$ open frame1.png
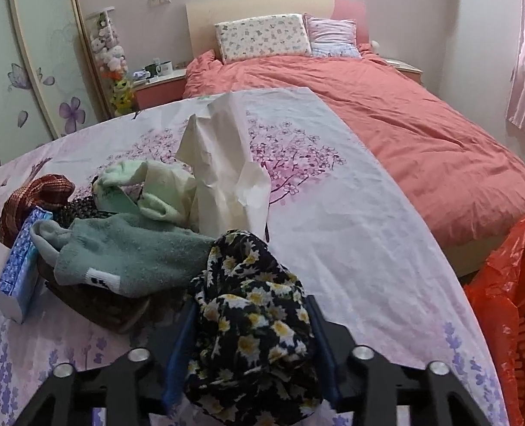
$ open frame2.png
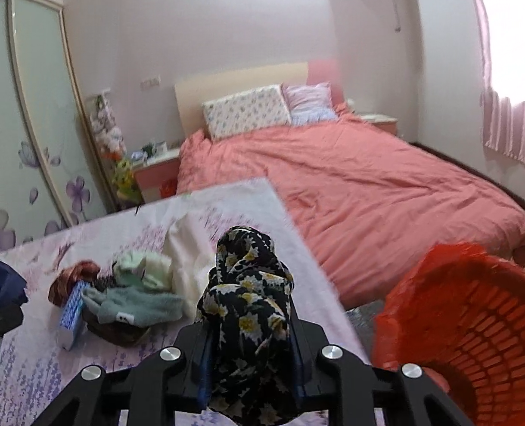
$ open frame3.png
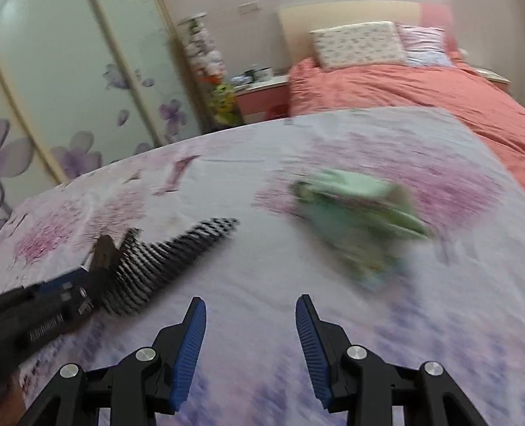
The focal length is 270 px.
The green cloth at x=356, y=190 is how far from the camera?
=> 17.9 cm
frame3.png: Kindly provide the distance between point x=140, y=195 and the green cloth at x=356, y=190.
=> 28.1 cm
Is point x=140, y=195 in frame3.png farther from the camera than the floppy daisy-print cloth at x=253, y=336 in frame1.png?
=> Yes
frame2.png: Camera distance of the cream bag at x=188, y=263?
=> 26.1 cm
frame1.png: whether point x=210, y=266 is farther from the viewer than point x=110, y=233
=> No
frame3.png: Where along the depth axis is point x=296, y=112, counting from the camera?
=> 123.9 cm
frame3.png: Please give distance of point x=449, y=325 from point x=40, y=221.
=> 66.0 cm
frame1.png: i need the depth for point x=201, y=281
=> 10.5 cm
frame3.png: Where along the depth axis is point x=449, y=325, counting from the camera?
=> 12.0 cm
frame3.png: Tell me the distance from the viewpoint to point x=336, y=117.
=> 36.9 cm
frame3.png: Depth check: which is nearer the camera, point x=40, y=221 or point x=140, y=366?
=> Point x=140, y=366
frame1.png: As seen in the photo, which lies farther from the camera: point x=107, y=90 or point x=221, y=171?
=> Point x=107, y=90
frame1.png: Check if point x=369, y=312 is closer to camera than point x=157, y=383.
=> No
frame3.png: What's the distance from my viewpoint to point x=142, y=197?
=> 32.9 cm
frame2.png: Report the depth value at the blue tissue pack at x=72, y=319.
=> 20.4 cm
